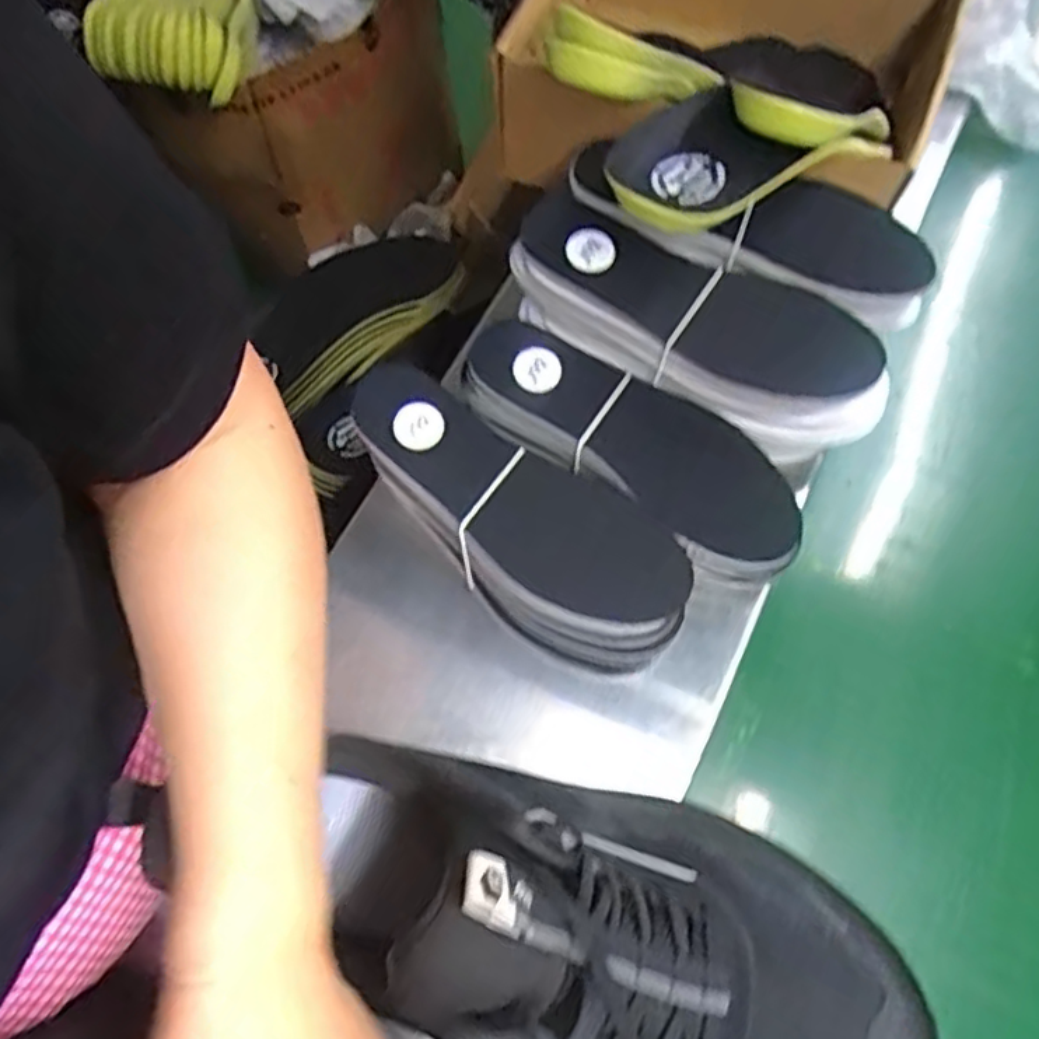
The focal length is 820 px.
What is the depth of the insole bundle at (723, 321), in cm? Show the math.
Edge pixels: (524, 221), (878, 423)
True size ≈ 23.1 cm
Size in pixels = √((878 - 524)² + (423 - 221)²) = 408 px
Distance from the camera = focal length × true size / size in pixels = 820 × 23.1 / 408 = 46.4 cm
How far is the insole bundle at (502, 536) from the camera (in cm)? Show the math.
Edge pixels: (352, 417), (684, 618)
True size ≈ 21.3 cm
Size in pixels = √((684 - 352)² + (618 - 417)²) = 388 px
Distance from the camera = focal length × true size / size in pixels = 820 × 21.3 / 388 = 45.0 cm
